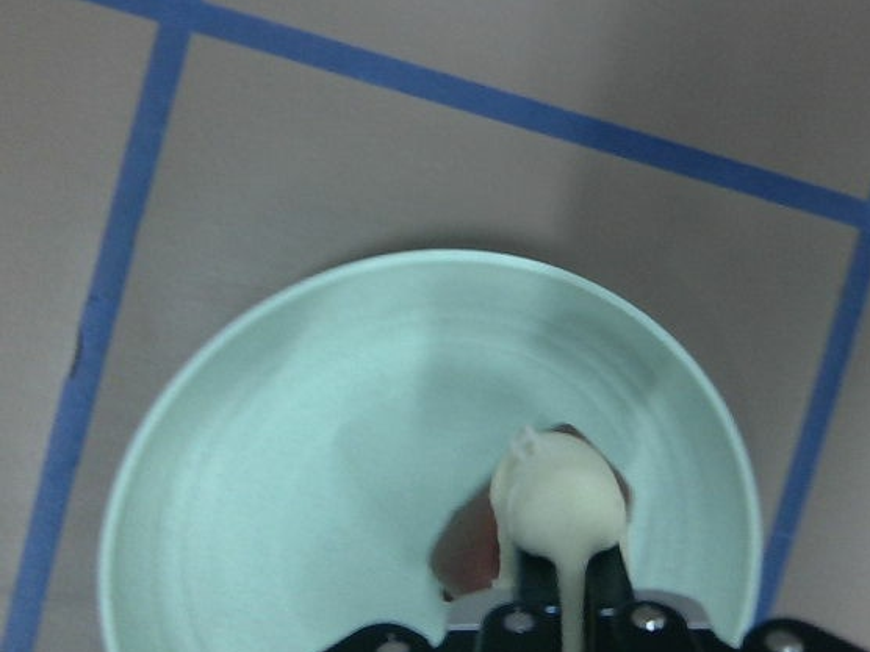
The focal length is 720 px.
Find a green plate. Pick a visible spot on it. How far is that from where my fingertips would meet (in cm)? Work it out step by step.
Where the fingertips would meet: at (560, 560), depth ≈ 16.0 cm
Green plate: at (293, 477), depth ≈ 23.2 cm
Ahead = object depth − fingertip depth = 23.2 − 16.0 = 7.2 cm
Right of the fingertips ≈ -8.1 cm
Down from the fingertips ≈ -0.1 cm
Straight-line distance = √(ahead² + right² + down²) = √(7.2² + (-8.1)² + (-0.1)²) = 10.8 cm
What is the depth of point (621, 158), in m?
0.242
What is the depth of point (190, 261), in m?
0.228
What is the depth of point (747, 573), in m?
0.234
